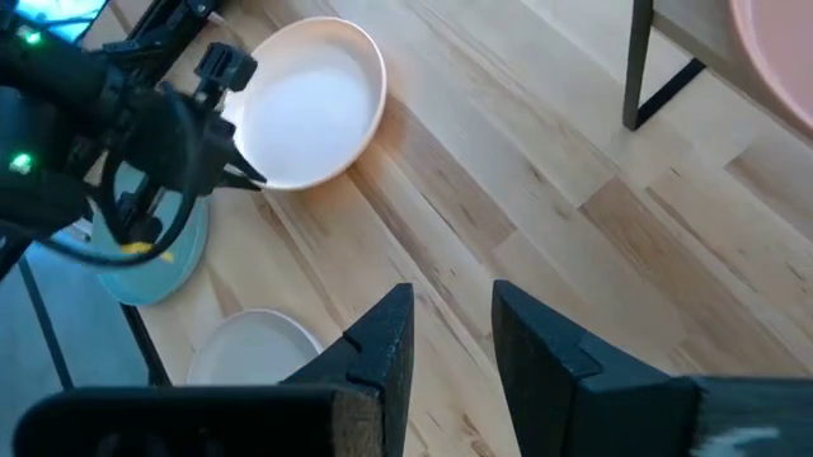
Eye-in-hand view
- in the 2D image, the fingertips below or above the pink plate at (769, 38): Below.
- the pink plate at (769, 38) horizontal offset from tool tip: Right: 5.2 inches.
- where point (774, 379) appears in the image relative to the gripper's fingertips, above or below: Below.
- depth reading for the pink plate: 6.5 inches.
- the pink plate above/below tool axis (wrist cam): Up: 2.7 inches.
